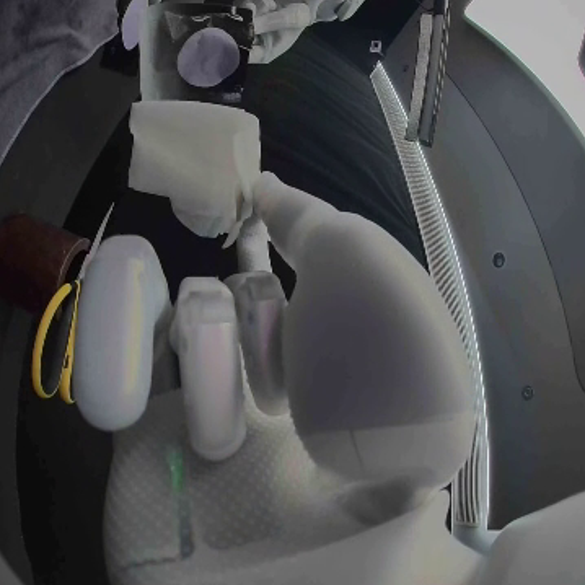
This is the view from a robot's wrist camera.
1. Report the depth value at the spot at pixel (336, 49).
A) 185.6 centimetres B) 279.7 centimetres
A
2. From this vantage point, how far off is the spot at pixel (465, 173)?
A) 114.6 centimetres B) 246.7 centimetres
A
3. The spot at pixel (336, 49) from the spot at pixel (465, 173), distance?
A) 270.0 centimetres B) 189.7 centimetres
B
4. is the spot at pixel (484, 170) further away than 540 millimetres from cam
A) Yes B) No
A
